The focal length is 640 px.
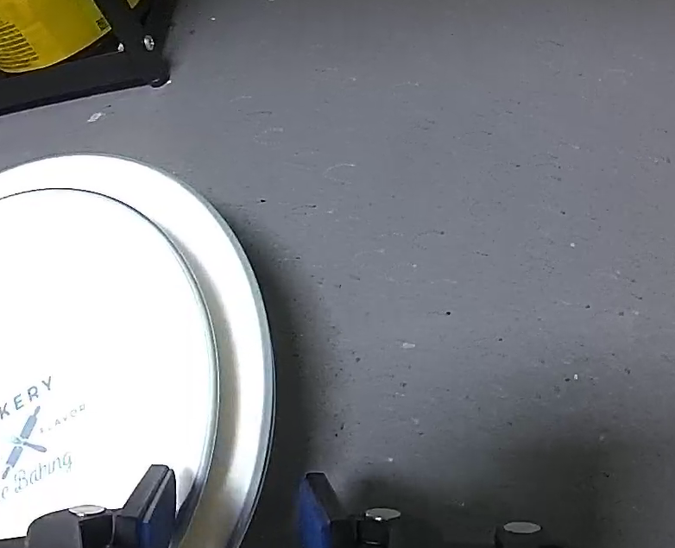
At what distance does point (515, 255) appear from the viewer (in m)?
0.22

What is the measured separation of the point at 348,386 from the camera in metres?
0.21

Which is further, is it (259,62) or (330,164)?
(259,62)

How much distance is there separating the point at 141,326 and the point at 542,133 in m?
0.17

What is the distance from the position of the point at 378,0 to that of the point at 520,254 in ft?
0.51

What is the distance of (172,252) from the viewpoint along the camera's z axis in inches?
7.30

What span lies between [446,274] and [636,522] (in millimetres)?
106

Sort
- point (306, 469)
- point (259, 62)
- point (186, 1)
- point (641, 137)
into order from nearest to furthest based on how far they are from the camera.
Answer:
point (306, 469)
point (641, 137)
point (259, 62)
point (186, 1)

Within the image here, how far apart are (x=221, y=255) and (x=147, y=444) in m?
0.06

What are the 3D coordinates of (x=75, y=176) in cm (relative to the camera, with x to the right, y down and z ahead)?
(-9.3, -3.6, 21.5)

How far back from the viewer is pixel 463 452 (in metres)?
0.19

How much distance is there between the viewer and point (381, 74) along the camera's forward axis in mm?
275

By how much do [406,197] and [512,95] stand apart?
0.226 feet

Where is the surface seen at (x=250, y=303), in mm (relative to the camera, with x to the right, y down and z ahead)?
(-24, 8, 181)

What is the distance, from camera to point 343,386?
0.694 ft

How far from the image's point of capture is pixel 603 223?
223mm

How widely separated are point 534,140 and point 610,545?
15.3cm

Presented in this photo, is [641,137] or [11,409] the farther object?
[641,137]

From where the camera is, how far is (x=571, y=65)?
0.855 feet

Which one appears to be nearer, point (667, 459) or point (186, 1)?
point (667, 459)

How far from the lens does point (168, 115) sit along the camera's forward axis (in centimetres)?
28.8

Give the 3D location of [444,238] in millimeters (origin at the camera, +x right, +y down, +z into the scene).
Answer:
(39, -13, 231)

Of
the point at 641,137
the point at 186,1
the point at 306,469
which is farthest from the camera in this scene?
the point at 186,1
